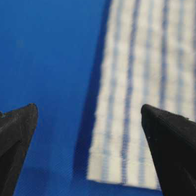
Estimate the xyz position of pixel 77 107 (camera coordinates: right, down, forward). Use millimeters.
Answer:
(-15, 7, 234)

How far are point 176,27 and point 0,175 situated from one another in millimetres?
190

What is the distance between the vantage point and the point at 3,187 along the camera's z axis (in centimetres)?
12.5

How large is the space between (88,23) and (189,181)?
0.16 m

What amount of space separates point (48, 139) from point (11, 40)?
84mm

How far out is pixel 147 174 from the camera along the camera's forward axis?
0.22 metres

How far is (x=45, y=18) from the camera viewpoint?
0.827 feet

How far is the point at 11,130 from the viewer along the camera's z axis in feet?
0.41

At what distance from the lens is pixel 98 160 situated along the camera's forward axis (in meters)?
0.21

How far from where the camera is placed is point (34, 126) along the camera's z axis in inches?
6.40

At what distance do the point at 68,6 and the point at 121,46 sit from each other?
57mm

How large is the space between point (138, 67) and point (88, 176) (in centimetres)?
9.0

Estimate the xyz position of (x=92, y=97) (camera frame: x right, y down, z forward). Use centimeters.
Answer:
(-0.4, -0.1, 23.8)

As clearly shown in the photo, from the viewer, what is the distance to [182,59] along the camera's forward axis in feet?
0.83

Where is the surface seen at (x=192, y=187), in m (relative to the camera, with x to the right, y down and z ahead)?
(0.038, 0.036, 0.127)

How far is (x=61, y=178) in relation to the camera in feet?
0.72

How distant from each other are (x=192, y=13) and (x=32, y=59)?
13.8cm

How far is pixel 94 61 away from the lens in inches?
9.70
